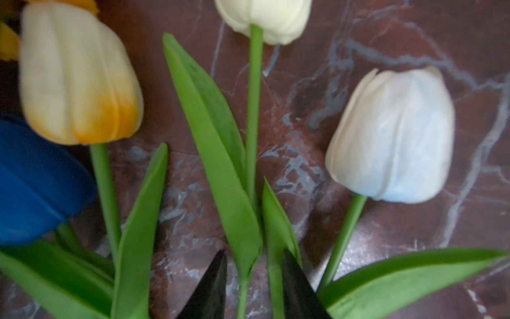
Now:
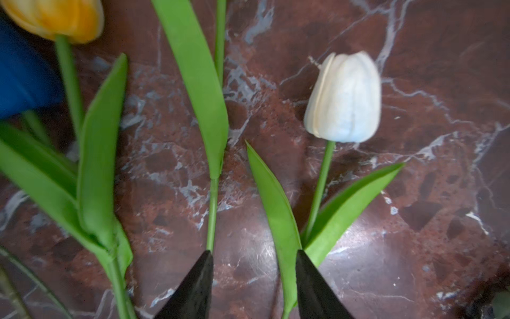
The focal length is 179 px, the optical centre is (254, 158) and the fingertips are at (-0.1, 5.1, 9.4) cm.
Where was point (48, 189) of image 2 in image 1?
[78, 313]
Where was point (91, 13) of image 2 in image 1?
[132, 114]
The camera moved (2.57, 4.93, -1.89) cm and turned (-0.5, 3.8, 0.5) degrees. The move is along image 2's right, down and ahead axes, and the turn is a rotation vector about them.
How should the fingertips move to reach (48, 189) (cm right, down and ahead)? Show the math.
Same point in image 1: (78, 313)
Lens distortion: small
Without the rotation = (78, 313) rotated by (0.5, -3.8, -0.5) degrees = (56, 323)
Parallax in y = 323 - 189 = 134 px
Pixels from centre = 323 - 158 = 165 px
Depth = (focal length * move down - pixels from centre * move ahead) / parallax = (179 * 4.93 - 165 * (-1.89)) / 134 = (882.47 - (-311.85)) / 134 = 1194.32 / 134 = 8.9 cm
Right of the camera ≈ -10.3 cm
Down from the camera ≈ 1.4 cm
Offset = (right, down, depth) - fingertips = (-10.3, 1.4, 8.9) - (-0.1, 5.1, 9.4) = (-10.2, -3.7, -0.5) cm
Between the fingers? no
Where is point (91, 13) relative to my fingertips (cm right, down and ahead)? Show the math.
Same point in image 1: (132, 114)
Lens distortion: small
Without the rotation = (132, 114) rotated by (0.5, -3.8, -0.5) degrees = (113, 111)
Parallax in y = 111 - 13 = 98 px
Pixels from centre = 111 - 158 = -47 px
Depth = (focal length * move down - pixels from centre * move ahead) / parallax = (179 * 4.93 - (-47) * (-1.89)) / 98 = (882.47 - 88.83) / 98 = 793.64 / 98 = 8.1 cm
Right of the camera ≈ -7.4 cm
Down from the camera ≈ -6.2 cm
Offset = (right, down, depth) - fingertips = (-7.4, -6.2, 8.1) - (-0.1, 5.1, 9.4) = (-7.3, -11.3, -1.3) cm
Between the fingers? no
